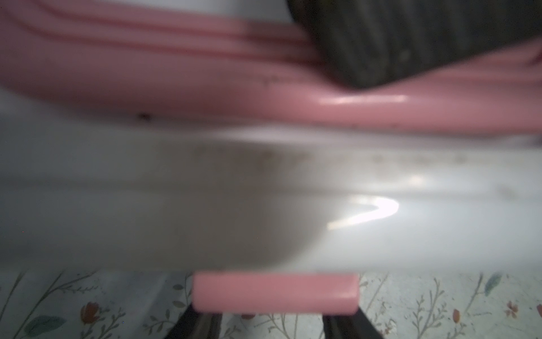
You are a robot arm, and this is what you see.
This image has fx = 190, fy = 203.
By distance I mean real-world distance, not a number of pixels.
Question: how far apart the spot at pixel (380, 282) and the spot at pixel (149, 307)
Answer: The vector from the spot at pixel (380, 282) to the spot at pixel (149, 307) has a length of 163 mm.

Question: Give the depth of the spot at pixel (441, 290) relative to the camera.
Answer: The spot at pixel (441, 290) appears at a camera distance of 142 mm.

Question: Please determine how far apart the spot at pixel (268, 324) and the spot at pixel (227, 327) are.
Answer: The straight-line distance between the spot at pixel (268, 324) and the spot at pixel (227, 327) is 27 mm.

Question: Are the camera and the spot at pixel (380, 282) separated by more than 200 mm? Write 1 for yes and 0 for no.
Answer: 0

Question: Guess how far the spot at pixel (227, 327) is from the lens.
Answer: The spot at pixel (227, 327) sits 127 mm from the camera.

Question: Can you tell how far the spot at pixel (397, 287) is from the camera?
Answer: The range from the camera to the spot at pixel (397, 287) is 140 mm.

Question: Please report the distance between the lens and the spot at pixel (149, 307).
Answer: The estimated depth of the spot at pixel (149, 307) from the camera is 126 mm.

